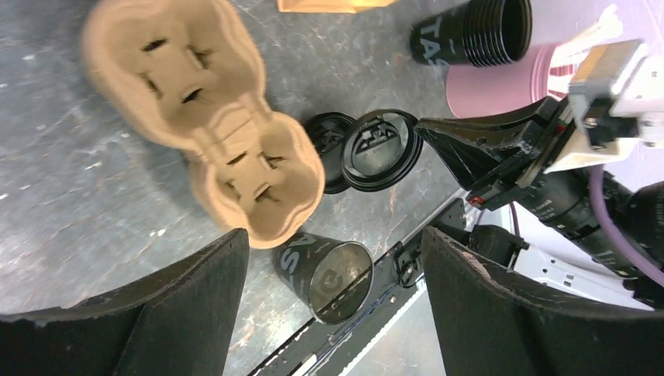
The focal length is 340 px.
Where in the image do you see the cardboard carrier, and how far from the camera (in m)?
[203,125], 0.252 m

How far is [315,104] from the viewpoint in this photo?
1.315 feet

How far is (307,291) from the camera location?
1.067ft

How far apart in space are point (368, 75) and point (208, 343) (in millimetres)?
407

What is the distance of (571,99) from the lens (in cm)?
19.5

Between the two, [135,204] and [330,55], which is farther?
[330,55]

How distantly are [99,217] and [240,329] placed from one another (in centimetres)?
19.4

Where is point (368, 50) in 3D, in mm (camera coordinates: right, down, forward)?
(40, -181, 441)

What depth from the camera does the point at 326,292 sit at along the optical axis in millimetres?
336

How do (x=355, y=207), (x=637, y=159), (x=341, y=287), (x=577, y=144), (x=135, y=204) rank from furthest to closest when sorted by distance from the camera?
(x=637, y=159) > (x=355, y=207) > (x=341, y=287) > (x=135, y=204) > (x=577, y=144)

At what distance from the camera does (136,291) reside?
3.15 inches

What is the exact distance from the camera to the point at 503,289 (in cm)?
7.9

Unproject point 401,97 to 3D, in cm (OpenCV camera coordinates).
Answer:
(9.4, -13.4, 49.7)

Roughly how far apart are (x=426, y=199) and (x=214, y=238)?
0.365 meters

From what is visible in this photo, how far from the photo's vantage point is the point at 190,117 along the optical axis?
0.261 meters

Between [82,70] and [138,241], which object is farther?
[138,241]

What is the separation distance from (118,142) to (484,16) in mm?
403

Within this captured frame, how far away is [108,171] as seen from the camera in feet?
0.913
